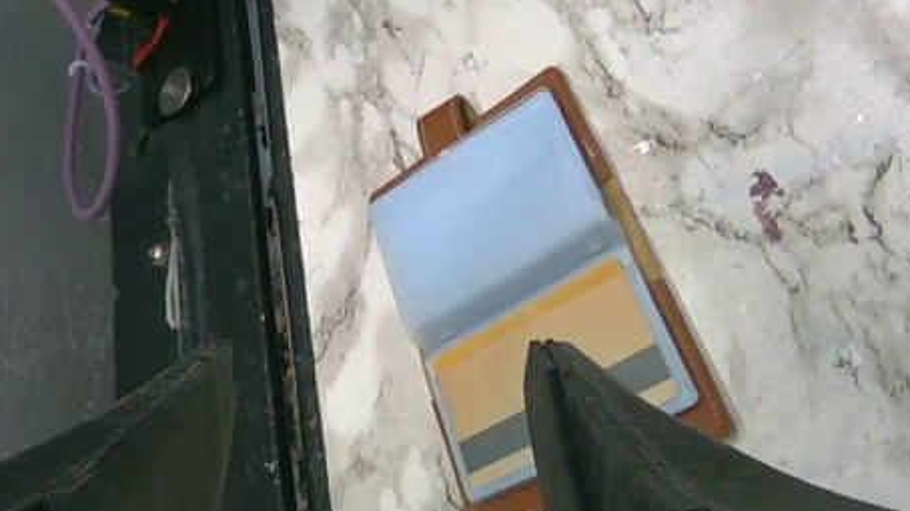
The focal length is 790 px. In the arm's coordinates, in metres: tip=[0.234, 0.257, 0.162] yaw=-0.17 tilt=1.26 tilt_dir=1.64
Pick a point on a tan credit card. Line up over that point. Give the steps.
Tan credit card: at (594, 311)
Spot straight below the gripper: (660, 423)
Gap right in the picture ≈ -0.016 m
Gap up in the picture ≈ 0.040 m
Picture right, in the arm's axes = (cos(yaw), sin(yaw)) = (cos(-0.17), sin(-0.17)) = (0.986, -0.169)
Picture up, in the arm's axes = (-sin(yaw), cos(yaw)) = (0.169, 0.986)
Move = gap right × picture right + gap up × picture up = -0.016 × (0.986, -0.169) + 0.040 × (0.169, 0.986) = (-0.009, 0.042) m
Target = tip + move = (0.234, 0.257) + (-0.009, 0.042) = (0.225, 0.299) m
Distance to move = √((-0.009)² + 0.042²) = 0.043 m
Lined up to begin with (within 0.02 m)? 0.043 ≥ 0.02, so no
